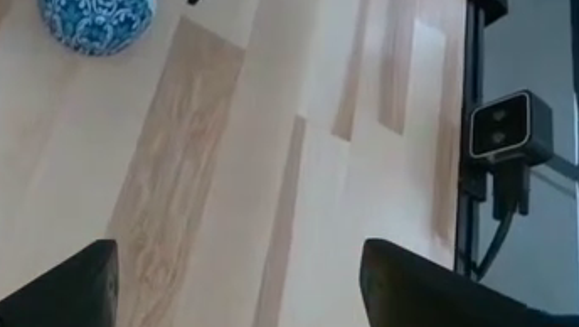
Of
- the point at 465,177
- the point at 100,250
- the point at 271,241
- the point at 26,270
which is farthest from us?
the point at 465,177

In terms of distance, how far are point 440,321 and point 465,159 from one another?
39.0 cm

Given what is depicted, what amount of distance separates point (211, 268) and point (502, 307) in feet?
0.771

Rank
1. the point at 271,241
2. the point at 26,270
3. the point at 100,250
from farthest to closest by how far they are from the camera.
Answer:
the point at 271,241
the point at 26,270
the point at 100,250

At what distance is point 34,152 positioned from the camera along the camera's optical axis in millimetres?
260

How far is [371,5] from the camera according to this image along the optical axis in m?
0.461

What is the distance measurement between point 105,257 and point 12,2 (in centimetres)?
24.4

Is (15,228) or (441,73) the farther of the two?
(441,73)

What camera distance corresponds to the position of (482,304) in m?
0.081

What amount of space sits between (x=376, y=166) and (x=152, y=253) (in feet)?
0.607

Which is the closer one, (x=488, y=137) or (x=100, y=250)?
(x=100, y=250)

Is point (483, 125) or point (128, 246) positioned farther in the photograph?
point (483, 125)

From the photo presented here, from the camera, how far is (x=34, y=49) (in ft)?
0.909

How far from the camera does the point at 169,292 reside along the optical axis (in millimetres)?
284

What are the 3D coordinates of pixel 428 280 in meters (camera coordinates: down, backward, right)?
(0.018, -0.090, 0.021)

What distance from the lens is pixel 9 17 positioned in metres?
0.274

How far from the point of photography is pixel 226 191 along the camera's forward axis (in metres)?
0.321

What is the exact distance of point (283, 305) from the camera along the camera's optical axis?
1.054 feet

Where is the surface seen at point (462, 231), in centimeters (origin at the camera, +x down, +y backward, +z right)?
(5.1, -43.3, 12.6)

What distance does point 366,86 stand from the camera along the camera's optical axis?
42.4 centimetres

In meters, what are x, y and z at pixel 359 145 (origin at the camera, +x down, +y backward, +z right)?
(-0.012, -0.399, 0.047)

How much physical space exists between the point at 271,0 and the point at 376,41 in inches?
3.86

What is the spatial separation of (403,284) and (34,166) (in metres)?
0.222
